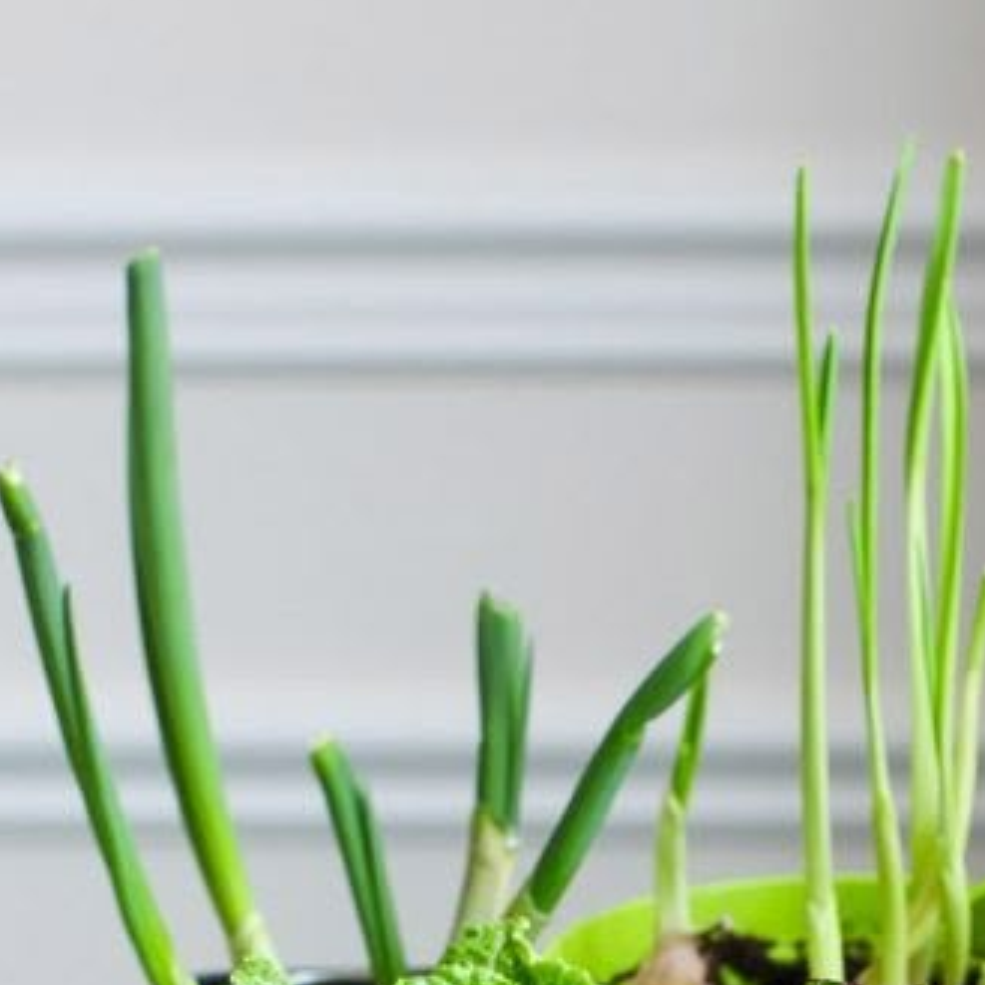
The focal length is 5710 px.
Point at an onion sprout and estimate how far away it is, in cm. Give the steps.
Pixel: (175, 615)
Edges: (127, 264), (238, 965)
Apparent span = sqrt((238 - 127)**2 + (965 - 264)**2) = 710 px
Real span ~ 14.0 cm
Depth = focal length * real span / apparent span = 5710 * 14.0 / 710 = 112.6 cm
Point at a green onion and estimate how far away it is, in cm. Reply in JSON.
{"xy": [866, 618], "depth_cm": 111.7}
